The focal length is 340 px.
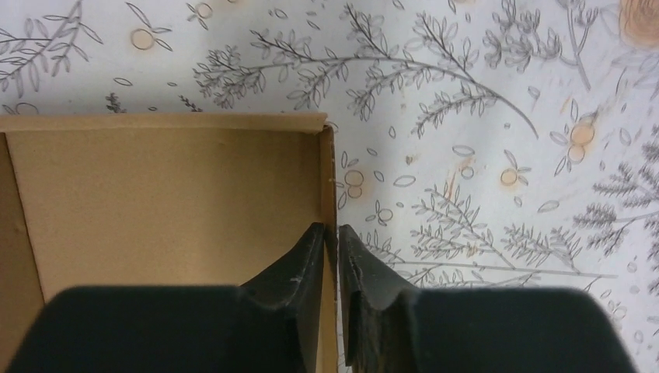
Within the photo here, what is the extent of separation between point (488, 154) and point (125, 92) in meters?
0.17

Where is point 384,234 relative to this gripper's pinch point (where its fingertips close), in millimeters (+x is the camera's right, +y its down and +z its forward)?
(26, 4, 18)

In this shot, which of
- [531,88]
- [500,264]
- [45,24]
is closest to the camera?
[45,24]

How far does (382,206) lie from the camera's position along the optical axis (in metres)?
0.16

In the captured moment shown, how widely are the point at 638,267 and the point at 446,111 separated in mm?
150

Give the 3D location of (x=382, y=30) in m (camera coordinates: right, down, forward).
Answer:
(0.022, -0.069, 0.145)

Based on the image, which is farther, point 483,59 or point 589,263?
point 589,263

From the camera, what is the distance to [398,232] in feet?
0.55

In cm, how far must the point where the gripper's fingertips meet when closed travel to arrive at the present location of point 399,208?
3.8

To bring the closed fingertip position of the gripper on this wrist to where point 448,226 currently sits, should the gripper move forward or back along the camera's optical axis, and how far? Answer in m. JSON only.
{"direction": "forward", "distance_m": 0.021}

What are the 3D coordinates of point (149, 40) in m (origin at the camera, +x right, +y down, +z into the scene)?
(-0.075, -0.061, 0.136)

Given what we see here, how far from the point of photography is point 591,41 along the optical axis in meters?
0.16

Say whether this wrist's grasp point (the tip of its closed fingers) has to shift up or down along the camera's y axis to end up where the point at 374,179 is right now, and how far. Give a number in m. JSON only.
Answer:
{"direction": "up", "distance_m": 0.023}

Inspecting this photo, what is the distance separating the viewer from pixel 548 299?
0.108 ft

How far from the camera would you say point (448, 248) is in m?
0.17

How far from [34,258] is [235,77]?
0.404ft

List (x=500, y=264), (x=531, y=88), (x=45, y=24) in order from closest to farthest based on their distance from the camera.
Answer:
(x=45, y=24)
(x=531, y=88)
(x=500, y=264)

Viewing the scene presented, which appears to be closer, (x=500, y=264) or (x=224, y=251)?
(x=224, y=251)

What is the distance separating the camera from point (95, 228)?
0.15m

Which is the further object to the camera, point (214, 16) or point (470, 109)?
point (470, 109)

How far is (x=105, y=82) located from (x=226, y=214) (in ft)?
0.24

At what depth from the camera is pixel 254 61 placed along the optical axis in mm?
142

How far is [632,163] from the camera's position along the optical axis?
0.17m

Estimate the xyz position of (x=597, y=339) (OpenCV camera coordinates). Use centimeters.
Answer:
(2.4, 1.4, 3.0)

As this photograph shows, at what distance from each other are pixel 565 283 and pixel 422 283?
0.09 m

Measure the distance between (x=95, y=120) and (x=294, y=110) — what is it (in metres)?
0.08

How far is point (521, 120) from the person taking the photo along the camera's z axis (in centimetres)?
16.2
